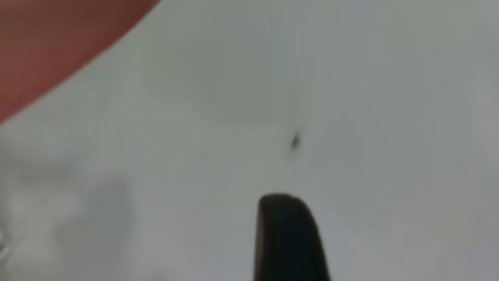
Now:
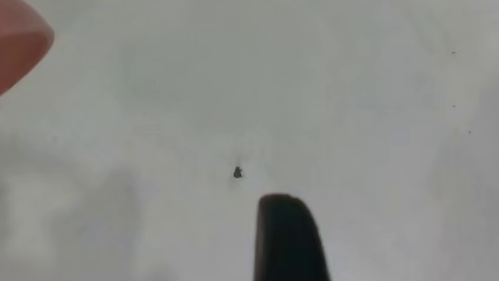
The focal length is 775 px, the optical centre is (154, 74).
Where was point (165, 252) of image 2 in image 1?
[235, 206]
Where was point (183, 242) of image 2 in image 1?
[251, 198]
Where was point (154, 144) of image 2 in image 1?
[225, 110]
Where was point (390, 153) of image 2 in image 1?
[439, 125]
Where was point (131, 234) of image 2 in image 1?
[205, 189]
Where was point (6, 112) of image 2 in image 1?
[98, 78]
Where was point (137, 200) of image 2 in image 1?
[211, 159]
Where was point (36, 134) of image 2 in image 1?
[122, 97]
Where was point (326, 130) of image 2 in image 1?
[381, 102]
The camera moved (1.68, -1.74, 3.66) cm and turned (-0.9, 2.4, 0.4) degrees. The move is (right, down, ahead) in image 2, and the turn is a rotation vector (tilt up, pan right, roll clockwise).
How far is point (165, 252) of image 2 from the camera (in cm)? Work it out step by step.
In image 1: (235, 206)
Lens distortion: small
Without the rotation = (235, 206) rotated by (0.9, -2.4, -0.4) degrees = (203, 193)
Shift in y = 193 - 252 = -59 px
Pixels from centre = 193 - 74 = 119 px
Depth = (focal length * move down - pixels from centre * move ahead) / shift = (775 * (-1.74) - 119 * 3.66) / (-59) = (-1348.5 - 435.54) / (-59) = -1784.04 / (-59) = 30.2 cm
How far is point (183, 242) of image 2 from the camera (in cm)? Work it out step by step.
In image 1: (251, 198)
Lens distortion: small
Without the rotation = (251, 198) rotated by (0.9, -2.4, -0.4) degrees = (219, 184)
Shift in y = 184 - 242 = -58 px
Pixels from centre = 184 - 74 = 110 px
Depth = (focal length * move down - pixels from centre * move ahead) / shift = (775 * (-1.74) - 110 * 3.66) / (-58) = (-1348.5 - 402.6) / (-58) = -1751.1 / (-58) = 30.2 cm
